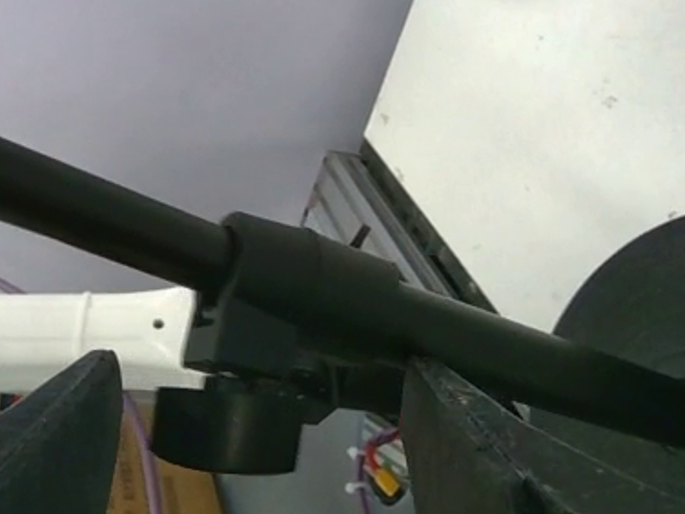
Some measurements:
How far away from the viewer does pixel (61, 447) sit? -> approx. 0.103 meters
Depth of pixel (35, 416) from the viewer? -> approx. 0.103 meters
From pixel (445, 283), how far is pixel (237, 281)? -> approx. 0.432 meters
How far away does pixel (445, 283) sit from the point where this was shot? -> approx. 0.555 meters
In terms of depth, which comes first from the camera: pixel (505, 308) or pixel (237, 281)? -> pixel (237, 281)
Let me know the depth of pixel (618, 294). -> approx. 0.221 meters
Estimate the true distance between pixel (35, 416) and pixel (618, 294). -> approx. 0.166 meters
